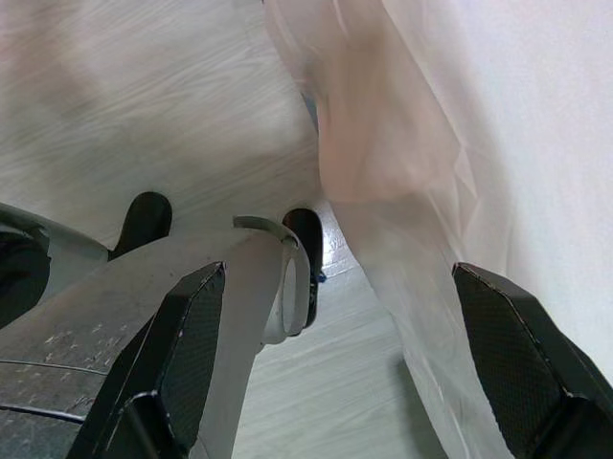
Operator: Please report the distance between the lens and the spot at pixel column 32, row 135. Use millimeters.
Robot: 601
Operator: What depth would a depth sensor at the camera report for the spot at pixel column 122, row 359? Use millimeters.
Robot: 73
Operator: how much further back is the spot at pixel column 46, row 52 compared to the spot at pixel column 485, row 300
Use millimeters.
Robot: 490
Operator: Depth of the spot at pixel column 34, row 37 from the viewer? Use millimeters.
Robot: 583
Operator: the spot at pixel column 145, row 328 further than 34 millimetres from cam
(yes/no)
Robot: Yes
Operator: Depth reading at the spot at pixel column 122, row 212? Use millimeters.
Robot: 618
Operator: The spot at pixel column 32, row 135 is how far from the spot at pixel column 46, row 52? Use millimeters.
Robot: 129
